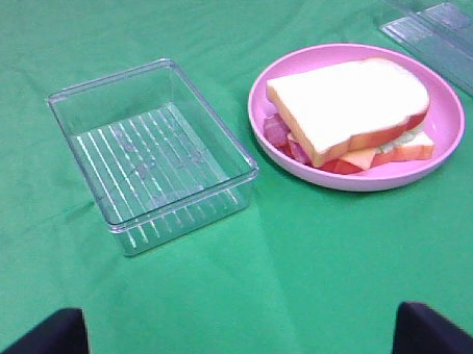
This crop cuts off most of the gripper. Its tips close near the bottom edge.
Euclidean distance, fingertips → the bread slice @ (348, 106) (cm)?
=> 40.8 cm
